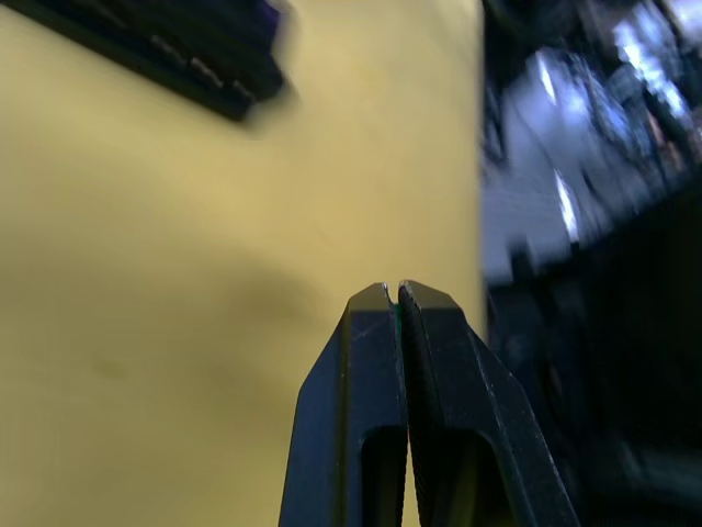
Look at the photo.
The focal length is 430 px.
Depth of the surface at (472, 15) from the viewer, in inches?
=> 16.3
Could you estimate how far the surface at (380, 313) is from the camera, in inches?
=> 3.0
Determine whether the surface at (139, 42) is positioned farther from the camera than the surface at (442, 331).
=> Yes
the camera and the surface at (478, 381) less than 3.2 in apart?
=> Yes
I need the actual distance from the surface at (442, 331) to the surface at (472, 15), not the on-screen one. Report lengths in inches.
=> 17.0
